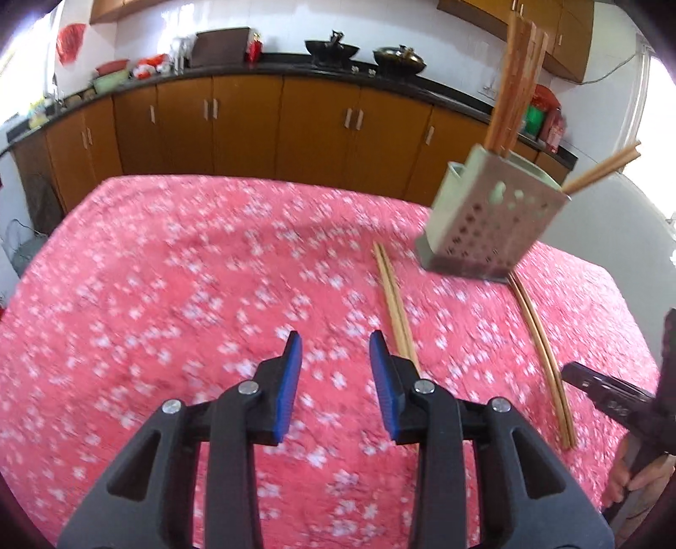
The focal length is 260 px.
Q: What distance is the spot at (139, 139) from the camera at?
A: 1.114 m
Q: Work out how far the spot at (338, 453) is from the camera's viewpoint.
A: 0.136 m
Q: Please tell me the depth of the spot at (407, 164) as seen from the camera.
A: 1.341 m
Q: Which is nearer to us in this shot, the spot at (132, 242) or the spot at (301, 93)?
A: the spot at (132, 242)
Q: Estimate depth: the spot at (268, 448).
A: 0.130 m
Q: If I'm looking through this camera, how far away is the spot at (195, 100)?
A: 1.013 m
